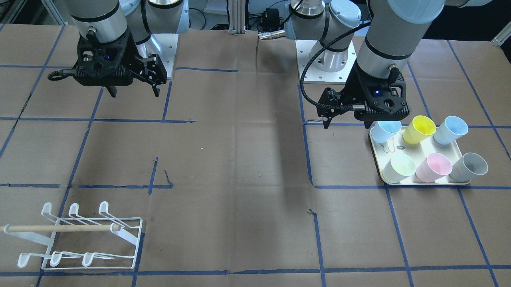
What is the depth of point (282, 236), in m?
0.786
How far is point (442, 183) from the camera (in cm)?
88.4
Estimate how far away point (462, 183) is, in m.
0.889
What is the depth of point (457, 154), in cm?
93.2
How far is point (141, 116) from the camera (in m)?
0.961
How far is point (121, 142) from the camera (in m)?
0.911
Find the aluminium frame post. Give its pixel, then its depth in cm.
(236, 7), 109.0 cm
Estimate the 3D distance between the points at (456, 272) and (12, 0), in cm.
338.5
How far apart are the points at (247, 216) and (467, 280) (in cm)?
62.0
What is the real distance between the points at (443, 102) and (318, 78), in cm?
48.2
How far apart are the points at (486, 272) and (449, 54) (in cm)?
88.3
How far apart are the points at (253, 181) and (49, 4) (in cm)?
188.7
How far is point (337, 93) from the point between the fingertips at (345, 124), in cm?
11.1
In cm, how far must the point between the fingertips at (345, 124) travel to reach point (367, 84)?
17.4
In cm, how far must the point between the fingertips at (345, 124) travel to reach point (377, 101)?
18.2
